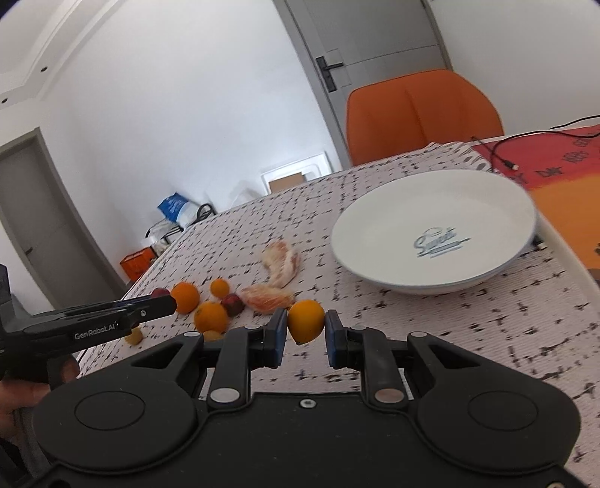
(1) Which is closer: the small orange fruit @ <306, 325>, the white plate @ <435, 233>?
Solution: small orange fruit
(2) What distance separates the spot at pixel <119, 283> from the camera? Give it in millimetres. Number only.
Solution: 2365
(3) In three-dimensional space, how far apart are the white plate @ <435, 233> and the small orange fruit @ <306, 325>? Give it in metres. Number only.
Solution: 0.202
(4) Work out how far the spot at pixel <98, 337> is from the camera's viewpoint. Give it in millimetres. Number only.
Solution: 148
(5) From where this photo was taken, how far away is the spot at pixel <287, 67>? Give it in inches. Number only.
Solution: 57.2
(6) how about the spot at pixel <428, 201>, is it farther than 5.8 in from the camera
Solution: Yes
